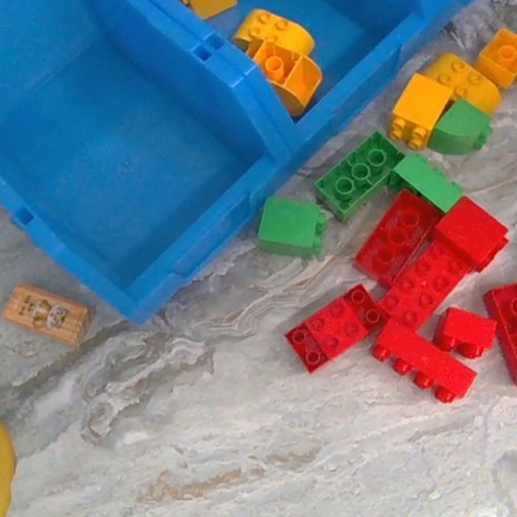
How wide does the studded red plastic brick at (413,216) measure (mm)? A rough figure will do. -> It's about 32 mm across.
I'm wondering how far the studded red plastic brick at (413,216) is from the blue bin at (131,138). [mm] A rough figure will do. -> They're about 230 mm apart.
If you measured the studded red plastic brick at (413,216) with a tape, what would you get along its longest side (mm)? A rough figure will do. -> I'd guess 64 mm.
